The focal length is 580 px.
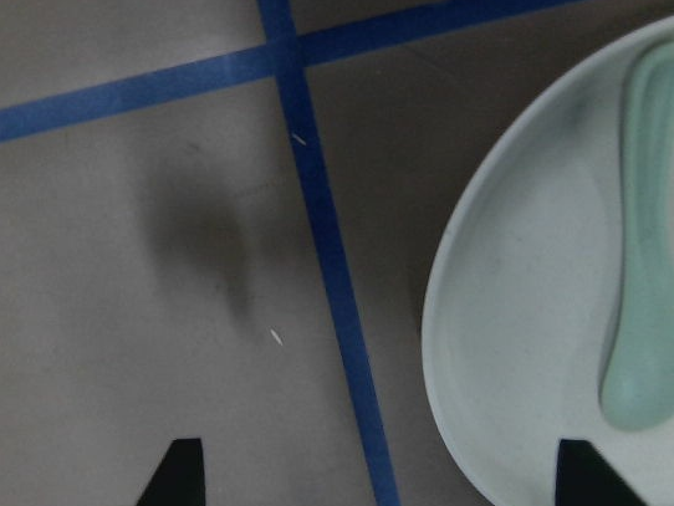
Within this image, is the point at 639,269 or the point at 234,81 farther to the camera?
the point at 639,269

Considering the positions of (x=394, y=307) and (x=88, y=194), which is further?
(x=394, y=307)

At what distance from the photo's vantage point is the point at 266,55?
0.591 ft

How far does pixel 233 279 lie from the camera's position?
200 mm

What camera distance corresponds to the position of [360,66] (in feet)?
0.605

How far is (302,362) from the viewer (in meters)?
0.213

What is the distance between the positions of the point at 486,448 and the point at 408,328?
0.197ft

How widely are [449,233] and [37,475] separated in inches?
6.94

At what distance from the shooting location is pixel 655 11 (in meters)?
0.192

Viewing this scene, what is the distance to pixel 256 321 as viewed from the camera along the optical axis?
0.206 meters

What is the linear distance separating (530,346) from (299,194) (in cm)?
10.6

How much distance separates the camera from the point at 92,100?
6.95 inches

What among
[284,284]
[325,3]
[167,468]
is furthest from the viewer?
[284,284]

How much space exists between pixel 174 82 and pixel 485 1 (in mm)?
101

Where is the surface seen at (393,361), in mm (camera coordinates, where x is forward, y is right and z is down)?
(217, 21, 41)

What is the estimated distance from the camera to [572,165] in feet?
0.667

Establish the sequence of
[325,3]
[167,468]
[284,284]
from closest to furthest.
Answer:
[167,468] → [325,3] → [284,284]

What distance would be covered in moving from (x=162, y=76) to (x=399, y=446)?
16.3 cm

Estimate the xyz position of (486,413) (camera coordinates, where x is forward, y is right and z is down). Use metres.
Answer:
(0.225, 0.059, 0.063)

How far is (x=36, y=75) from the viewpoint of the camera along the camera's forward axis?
172mm

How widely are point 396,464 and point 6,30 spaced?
8.03 inches

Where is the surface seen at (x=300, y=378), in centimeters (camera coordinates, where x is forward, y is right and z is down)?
(21.4, -1.4, 4.7)

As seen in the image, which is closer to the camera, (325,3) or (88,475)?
(325,3)
